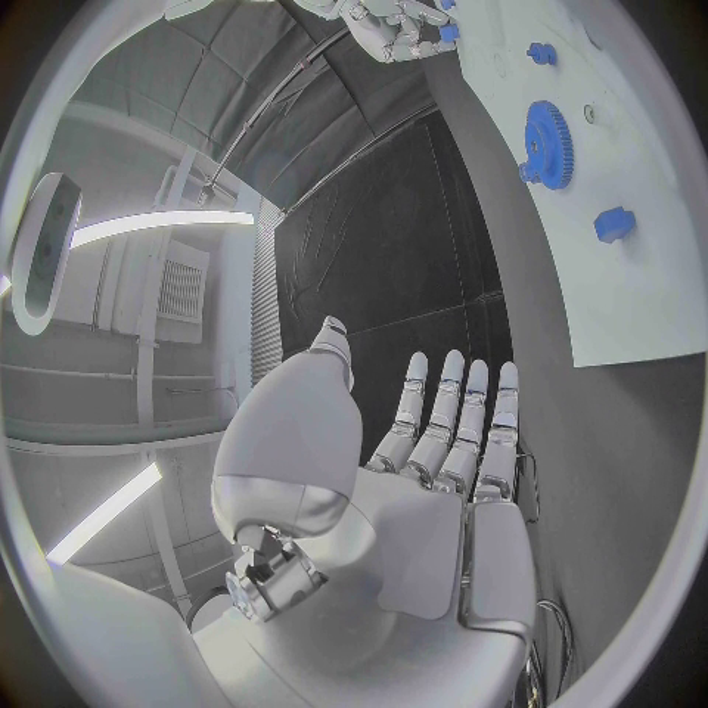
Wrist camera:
depth to point column 323, row 220 = 111.1 centimeters
distance camera to point column 460, row 300 = 67.2 centimeters
point column 481, row 196 distance from viewpoint = 34.7 centimeters
depth to point column 506, row 292 = 31.9 centimeters
point column 269, row 223 depth (from camera) = 159.4 centimeters
